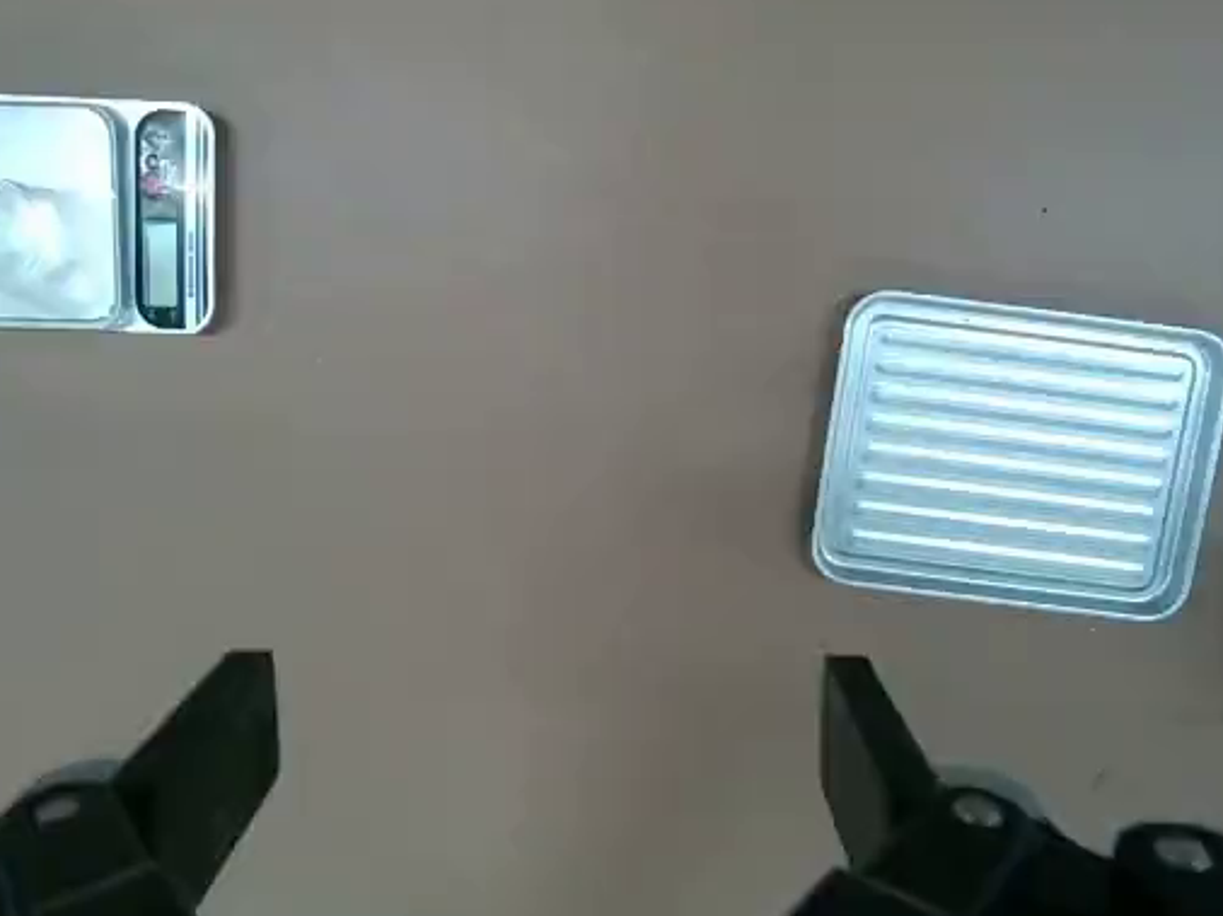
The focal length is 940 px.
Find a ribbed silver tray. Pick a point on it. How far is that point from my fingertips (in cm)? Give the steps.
Where the fingertips would meet: at (556, 670), depth ≈ 15.6 cm
Ribbed silver tray: at (1023, 455), depth ≈ 62.6 cm
Forward = object depth - fingertip depth = 62.6 - 15.6 = 47.0 cm
Right of the fingertips ≈ 28.8 cm
Down from the fingertips ≈ 0.9 cm
Straight-line distance = sqrt(forward^2 + right^2 + down^2) = sqrt(47.0^2 + 28.8^2 + 0.9^2) = 55.1 cm
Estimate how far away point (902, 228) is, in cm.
61.3
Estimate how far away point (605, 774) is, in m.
0.662
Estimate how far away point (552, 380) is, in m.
0.630
